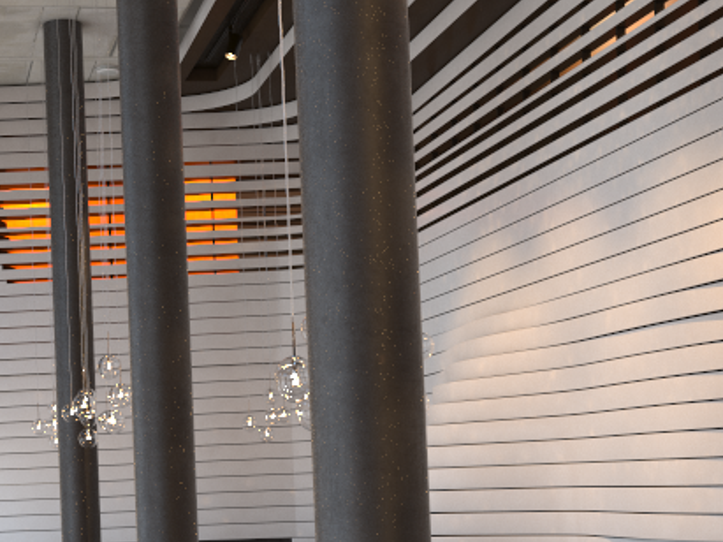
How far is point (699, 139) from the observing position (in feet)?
33.2

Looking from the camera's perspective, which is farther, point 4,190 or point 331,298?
point 4,190

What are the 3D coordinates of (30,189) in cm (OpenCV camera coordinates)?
(-407, -102, 1896)

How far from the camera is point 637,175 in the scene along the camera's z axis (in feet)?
35.9

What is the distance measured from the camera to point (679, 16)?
10723mm

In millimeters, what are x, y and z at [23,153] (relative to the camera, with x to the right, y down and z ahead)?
(-3842, -1342, 17566)

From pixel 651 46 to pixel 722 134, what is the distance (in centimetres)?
115

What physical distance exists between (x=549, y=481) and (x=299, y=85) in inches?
288

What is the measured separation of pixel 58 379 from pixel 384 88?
9.87 meters

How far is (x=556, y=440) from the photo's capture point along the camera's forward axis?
39.2 feet

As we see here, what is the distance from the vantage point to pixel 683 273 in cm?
1030

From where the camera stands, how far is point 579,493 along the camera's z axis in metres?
11.7

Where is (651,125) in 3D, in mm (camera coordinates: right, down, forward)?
(1891, -937, 10740)

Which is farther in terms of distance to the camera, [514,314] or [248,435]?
[248,435]

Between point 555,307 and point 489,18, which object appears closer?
point 555,307

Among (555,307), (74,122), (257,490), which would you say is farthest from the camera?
(257,490)

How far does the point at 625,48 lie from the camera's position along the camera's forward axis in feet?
37.5

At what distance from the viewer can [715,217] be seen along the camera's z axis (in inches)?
390

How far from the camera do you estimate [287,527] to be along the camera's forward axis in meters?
17.3

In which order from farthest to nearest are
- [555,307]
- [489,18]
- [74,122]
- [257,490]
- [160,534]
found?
1. [257,490]
2. [74,122]
3. [489,18]
4. [555,307]
5. [160,534]

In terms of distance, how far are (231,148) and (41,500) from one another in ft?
15.0

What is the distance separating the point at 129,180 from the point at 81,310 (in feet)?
17.3

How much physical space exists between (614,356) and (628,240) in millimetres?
833
